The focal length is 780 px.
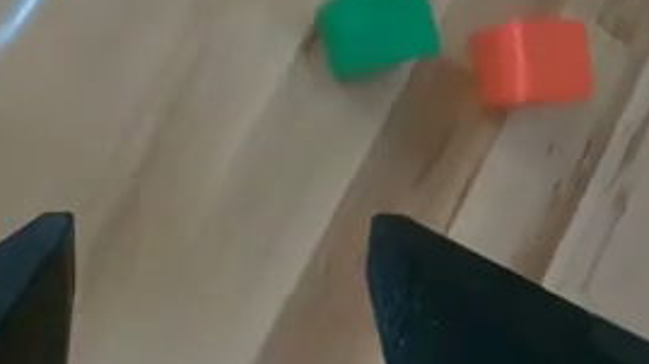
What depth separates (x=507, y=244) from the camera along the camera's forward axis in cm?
33.1

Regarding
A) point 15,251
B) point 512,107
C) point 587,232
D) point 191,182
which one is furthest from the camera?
point 587,232

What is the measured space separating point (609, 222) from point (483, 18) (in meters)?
0.098

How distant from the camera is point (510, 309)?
8.4cm

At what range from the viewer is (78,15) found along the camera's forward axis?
0.270 m

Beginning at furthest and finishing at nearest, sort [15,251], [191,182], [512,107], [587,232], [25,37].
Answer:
[587,232] > [512,107] > [191,182] > [25,37] > [15,251]

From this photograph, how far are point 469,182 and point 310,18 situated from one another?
0.090 m

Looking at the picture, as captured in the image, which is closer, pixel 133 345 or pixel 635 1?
pixel 133 345

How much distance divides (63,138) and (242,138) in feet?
0.217

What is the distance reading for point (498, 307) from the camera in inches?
3.31

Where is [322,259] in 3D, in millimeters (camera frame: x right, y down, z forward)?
(-2, 28, 302)

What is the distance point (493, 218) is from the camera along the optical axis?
1.080ft

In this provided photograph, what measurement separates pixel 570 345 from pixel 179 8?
0.234m

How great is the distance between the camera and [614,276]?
349 mm

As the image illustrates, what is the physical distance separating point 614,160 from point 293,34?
5.75 inches

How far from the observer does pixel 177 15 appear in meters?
0.284

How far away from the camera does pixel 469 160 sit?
12.86 inches

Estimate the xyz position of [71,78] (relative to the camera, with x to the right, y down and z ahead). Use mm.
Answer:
(-91, -37, 268)

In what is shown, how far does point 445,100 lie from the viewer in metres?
0.324

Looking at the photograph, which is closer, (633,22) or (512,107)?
(512,107)

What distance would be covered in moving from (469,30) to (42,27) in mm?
170

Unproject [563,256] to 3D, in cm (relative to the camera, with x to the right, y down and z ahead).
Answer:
(9.2, 2.9, 34.0)

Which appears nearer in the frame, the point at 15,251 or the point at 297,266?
the point at 15,251
